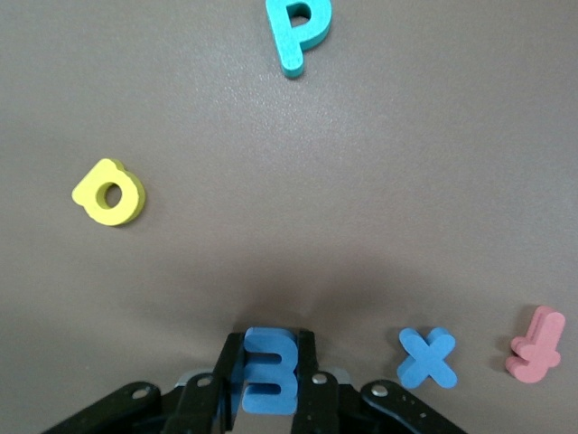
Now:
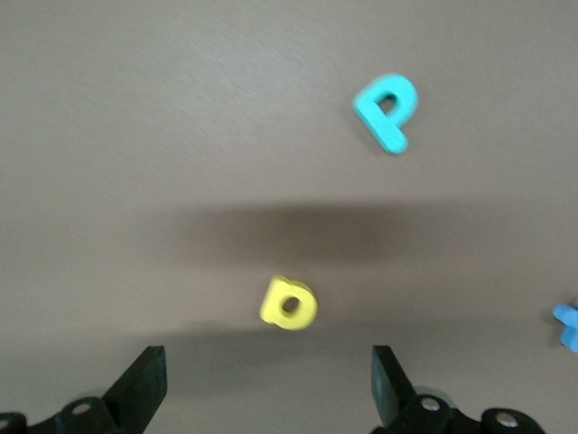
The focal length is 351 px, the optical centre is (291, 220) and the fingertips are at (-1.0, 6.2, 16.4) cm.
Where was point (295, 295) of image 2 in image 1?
[119, 185]
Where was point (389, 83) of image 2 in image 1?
out of view
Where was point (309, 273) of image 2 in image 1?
[151, 173]
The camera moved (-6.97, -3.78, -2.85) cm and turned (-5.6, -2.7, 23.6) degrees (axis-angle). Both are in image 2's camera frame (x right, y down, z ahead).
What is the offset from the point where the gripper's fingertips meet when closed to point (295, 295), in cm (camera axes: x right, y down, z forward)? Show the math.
Match in image 1: (119, 185)
Lens distortion: small
Without the rotation = (119, 185) rotated by (5.6, 2.7, -23.6) degrees = (131, 220)
Parallax in x = 131 - 295 = -164 px
Pixels from centre = 131 - 291 = -160 px
Depth = (focal length * move right - pixels from centre * move ahead) / parallax = (351 * (-6.97) - (-160) * (-2.85)) / (-164) = (-2446.47 - 456) / (-164) = -2902.47 / (-164) = 17.7 cm
Right of the camera = (x - centre x) * depth / focal length = (295 - 291) * 17.7 / 351 = 0.2 cm
Down from the camera = (y - centre y) * depth / focal length = (295 - 220) * 17.7 / 351 = 3.8 cm
From the fingertips = (right, down, depth) - fingertips = (0.2, 3.8, 17.7) - (-1.0, 6.2, 16.4) = (1.2, -2.4, 1.3) cm
Between the fingers? no
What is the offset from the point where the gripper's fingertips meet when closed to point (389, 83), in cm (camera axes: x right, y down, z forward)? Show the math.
Match in image 1: out of view, so can't triangulate
Depth by eye ~ 15.5 cm
Right of the camera = (x - centre x) * depth / focal length = (389 - 291) * 15.5 / 351 = 4.3 cm
Down from the camera = (y - centre y) * depth / focal length = (83 - 220) * 15.5 / 351 = -6.0 cm
From the fingertips = (right, down, depth) - fingertips = (4.3, -6.0, 15.5) - (-1.0, 6.2, 16.4) = (5.3, -12.2, -0.9) cm
Between the fingers? no
